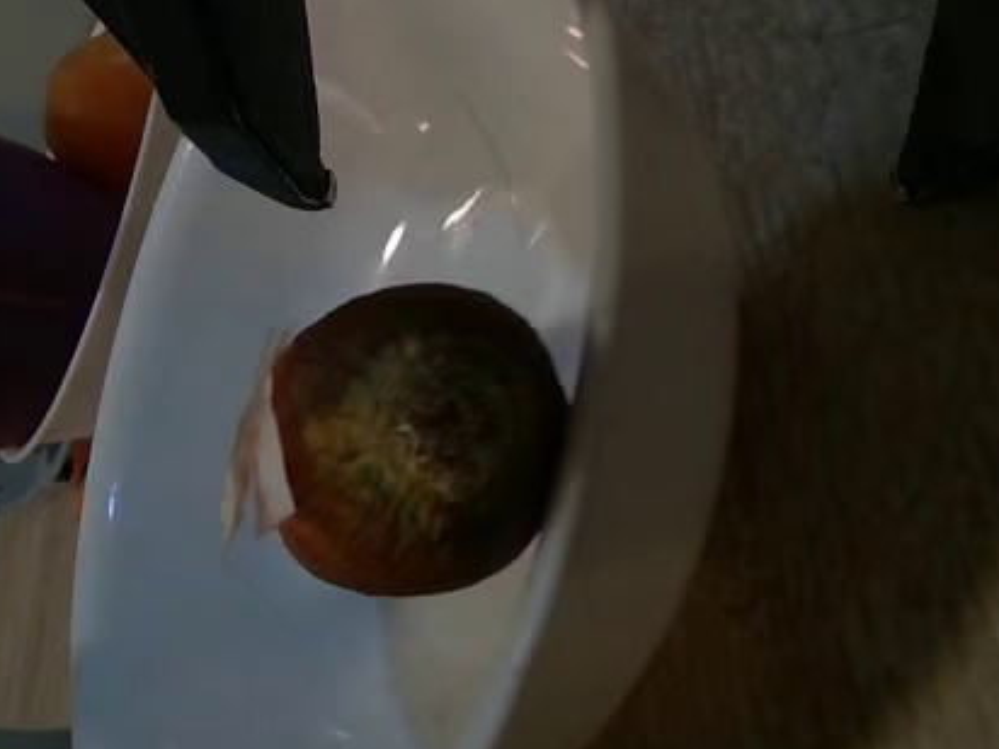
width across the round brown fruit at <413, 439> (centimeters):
2.4
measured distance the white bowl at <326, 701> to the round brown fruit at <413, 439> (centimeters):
10.2
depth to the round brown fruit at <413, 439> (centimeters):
7.7
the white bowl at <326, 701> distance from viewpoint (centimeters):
16.0
